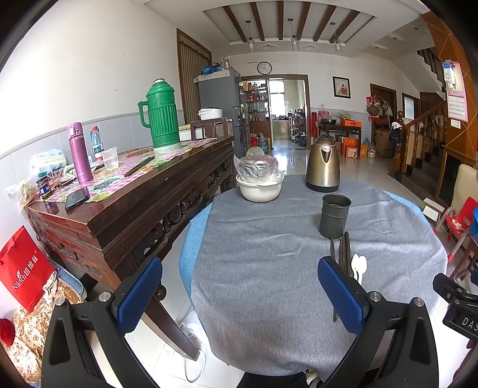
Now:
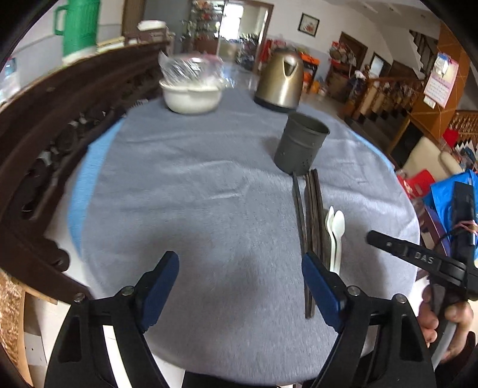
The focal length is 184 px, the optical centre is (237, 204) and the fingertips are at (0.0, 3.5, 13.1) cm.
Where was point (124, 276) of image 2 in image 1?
[222, 294]
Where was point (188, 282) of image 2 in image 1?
[262, 299]
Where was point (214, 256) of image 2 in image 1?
[278, 286]
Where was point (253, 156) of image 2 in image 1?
[305, 229]
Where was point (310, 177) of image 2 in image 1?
[343, 238]
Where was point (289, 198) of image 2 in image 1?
[328, 253]
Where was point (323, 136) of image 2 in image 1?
[346, 208]
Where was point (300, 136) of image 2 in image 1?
[331, 211]
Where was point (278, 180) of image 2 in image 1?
[320, 243]
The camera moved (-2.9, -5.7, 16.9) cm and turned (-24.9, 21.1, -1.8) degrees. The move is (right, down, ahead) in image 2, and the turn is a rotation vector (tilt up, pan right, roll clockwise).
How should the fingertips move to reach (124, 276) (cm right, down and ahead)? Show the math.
Match in image 1: (222, 294)
Lens distortion: significant, but it mostly cancels in the depth
With the camera's turn undone = (222, 294) rotated by (24.9, -21.1, 1.8) degrees = (151, 210)
Parallax in y = 210 - 276 = -66 px
Pixels from centre = 210 - 204 = 6 px
Depth = (focal length · move down - pixels from centre · move ahead) / parallax = (184 · (-5.7) - 6 · 16.9) / (-66) = (-1048.8 - 101.4) / (-66) = -1150.2 / (-66) = 17.4 cm
Right of the camera ≈ -13.4 cm
Down from the camera ≈ 8.4 cm
From the fingertips = (right, down, depth) - fingertips = (-13.4, 8.4, 17.4) - (0.0, 3.5, 13.1) = (-13.4, 4.9, 4.3) cm
Would closing now pinch that exact spot? no
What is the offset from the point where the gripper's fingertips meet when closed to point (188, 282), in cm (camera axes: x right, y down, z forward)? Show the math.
Match in image 1: (262, 299)
Lens distortion: too large to triangulate
Estimated depth ≈ 18.6 cm
Right of the camera ≈ -5.4 cm
Down from the camera ≈ 8.7 cm
From the fingertips = (right, down, depth) - fingertips = (-5.4, 8.7, 18.6) - (0.0, 3.5, 13.1) = (-5.4, 5.2, 5.5) cm
Would closing now pinch that exact spot? no
